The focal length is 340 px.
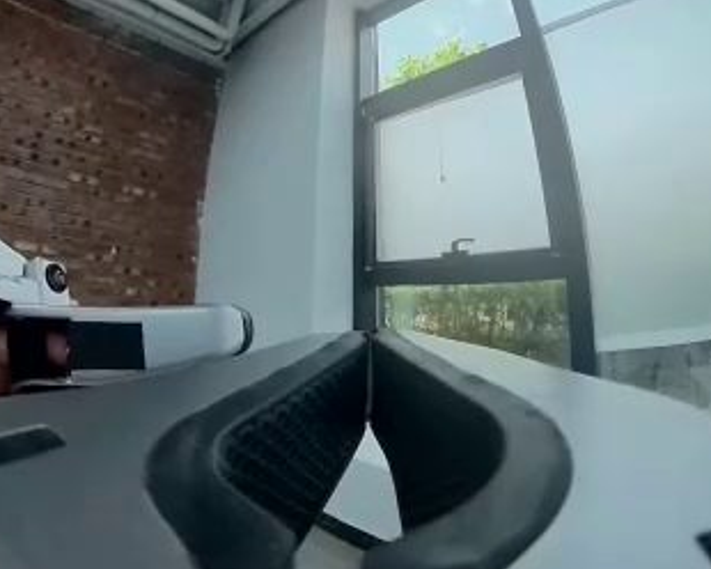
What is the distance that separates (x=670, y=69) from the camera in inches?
30.81

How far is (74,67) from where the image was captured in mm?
1451

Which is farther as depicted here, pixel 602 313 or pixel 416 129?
pixel 416 129

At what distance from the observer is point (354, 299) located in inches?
64.75

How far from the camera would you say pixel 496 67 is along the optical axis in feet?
3.808

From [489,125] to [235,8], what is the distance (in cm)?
189.8

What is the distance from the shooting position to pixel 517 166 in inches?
46.65

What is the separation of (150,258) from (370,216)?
136.4 cm

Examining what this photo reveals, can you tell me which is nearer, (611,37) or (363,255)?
(611,37)

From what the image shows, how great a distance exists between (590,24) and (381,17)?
121.1 cm

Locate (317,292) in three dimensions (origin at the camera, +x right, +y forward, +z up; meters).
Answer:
(-0.155, 1.469, -0.035)

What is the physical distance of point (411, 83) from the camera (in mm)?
1454

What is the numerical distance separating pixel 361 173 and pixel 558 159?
917 millimetres

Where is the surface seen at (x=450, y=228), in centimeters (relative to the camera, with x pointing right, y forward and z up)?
(39.0, 138.7, 21.7)

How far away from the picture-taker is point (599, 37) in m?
0.920

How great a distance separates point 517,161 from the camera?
3.881 ft

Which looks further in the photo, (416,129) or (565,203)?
(416,129)

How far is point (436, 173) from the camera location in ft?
4.647

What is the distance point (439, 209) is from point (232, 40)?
182.5 cm

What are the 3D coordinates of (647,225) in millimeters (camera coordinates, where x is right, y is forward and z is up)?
(963, 937, 121)

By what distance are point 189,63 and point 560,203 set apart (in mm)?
2489
